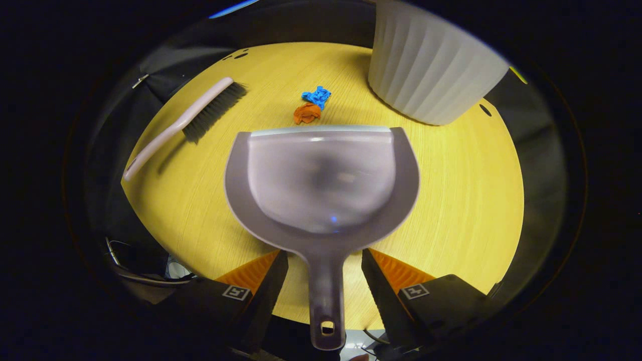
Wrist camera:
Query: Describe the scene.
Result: A light purple-grey dustpan is in front of a gripper with orange and black fingers, above a yellowish wooden table. A brush with dark bristles lies to the left, a blue and an orange crumpled piece sit near the middle, and a white ribbed container stands to the right. The edges of the view are dark.
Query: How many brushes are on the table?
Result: One brush
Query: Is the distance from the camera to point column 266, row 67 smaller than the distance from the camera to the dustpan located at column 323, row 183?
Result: nope
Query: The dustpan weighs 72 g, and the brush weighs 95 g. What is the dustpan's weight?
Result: The dustpan weighs 72 g.
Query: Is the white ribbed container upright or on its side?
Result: Upright
